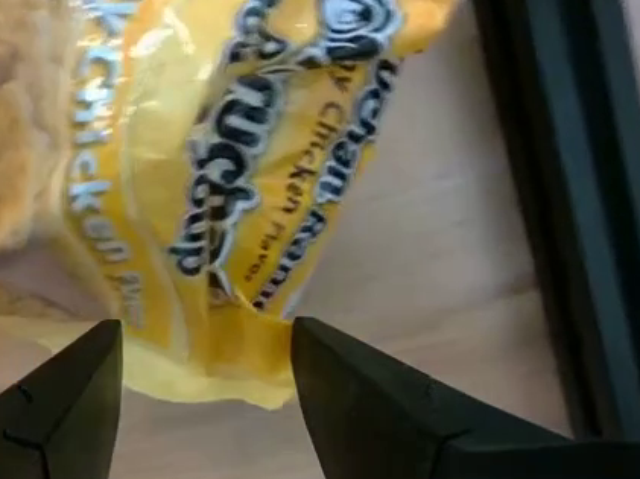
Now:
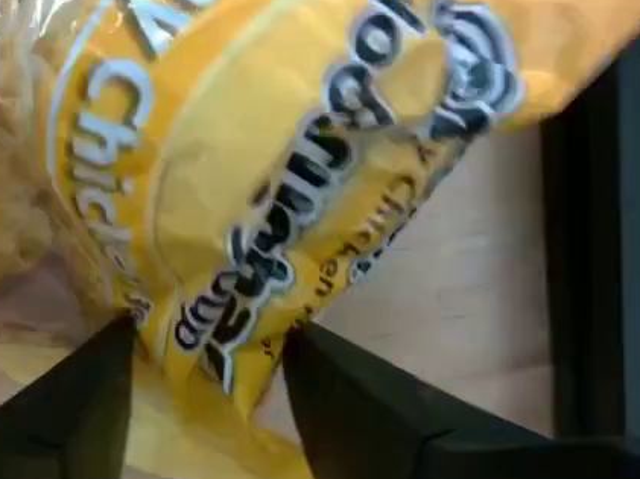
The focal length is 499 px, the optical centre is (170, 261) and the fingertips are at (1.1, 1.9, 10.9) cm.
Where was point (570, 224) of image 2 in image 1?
[527, 153]
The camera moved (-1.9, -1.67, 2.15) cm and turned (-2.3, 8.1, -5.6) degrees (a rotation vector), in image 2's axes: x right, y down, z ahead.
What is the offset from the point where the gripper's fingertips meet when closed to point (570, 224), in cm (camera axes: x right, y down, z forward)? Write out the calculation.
In image 1: (527, 153)
Lens distortion: small
Without the rotation = (527, 153) rotated by (2.3, -8.1, 5.6) degrees = (441, 171)
Parallax in x = 441 - 570 = -129 px
Pixels from centre = 441 - 170 = 271 px
Depth = (focal length · move right - pixels from centre · move ahead) / parallax = (499 · (-1.9) - 271 · 2.15) / (-129) = (-948.1 - 582.65) / (-129) = -1530.75 / (-129) = 11.9 cm
Right of the camera ≈ 9.7 cm
Down from the camera ≈ -0.9 cm
From the fingertips = (right, down, depth) - fingertips = (9.7, -0.9, 11.9) - (1.1, 1.9, 10.9) = (8.6, -2.8, 1.0) cm
Would closing now pinch that exact spot? no
